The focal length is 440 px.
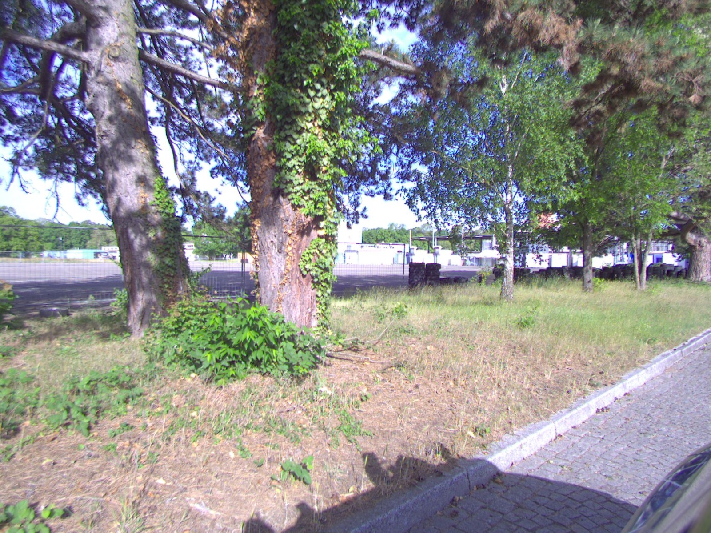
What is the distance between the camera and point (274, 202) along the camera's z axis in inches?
184

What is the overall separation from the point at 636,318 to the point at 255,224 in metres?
7.52

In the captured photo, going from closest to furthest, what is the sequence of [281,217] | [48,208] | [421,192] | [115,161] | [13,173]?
[281,217] → [115,161] → [13,173] → [48,208] → [421,192]

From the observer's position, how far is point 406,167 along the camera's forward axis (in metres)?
11.2

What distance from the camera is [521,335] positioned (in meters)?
6.91

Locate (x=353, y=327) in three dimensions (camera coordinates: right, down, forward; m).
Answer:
(-0.03, 0.90, 6.83)

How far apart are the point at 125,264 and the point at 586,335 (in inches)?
253

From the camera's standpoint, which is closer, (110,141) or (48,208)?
(110,141)

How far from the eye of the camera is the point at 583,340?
21.6 feet

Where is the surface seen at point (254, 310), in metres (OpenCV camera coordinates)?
(-0.91, 0.38, 3.92)

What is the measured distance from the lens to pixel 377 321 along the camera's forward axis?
24.8 feet

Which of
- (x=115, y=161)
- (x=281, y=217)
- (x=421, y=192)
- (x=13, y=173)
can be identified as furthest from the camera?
(x=421, y=192)

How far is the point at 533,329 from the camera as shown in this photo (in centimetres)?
728

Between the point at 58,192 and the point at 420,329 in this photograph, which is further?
the point at 58,192

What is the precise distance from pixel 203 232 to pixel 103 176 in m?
5.77

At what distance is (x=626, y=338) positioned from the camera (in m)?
7.38

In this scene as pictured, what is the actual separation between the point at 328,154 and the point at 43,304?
34.6ft

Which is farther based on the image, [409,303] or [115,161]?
[409,303]

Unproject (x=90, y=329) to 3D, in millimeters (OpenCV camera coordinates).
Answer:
(-4343, 998, 6937)

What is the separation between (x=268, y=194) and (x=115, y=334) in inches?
138

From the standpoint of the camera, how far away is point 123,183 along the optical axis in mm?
5487

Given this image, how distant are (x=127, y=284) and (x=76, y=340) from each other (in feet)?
3.16

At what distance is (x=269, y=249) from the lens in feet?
15.1
